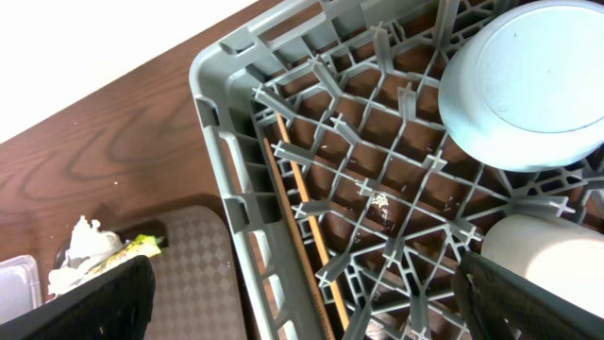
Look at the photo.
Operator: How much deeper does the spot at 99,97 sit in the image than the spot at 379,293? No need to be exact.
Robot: 7 inches
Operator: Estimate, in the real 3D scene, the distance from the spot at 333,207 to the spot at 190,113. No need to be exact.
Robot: 9 inches
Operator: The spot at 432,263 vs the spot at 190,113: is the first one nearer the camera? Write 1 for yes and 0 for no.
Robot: 1
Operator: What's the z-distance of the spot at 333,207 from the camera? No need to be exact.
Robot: 12 inches
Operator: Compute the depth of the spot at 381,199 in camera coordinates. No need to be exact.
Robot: 12 inches
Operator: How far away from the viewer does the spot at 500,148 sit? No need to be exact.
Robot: 8 inches
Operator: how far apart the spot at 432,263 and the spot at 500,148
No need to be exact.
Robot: 5 inches
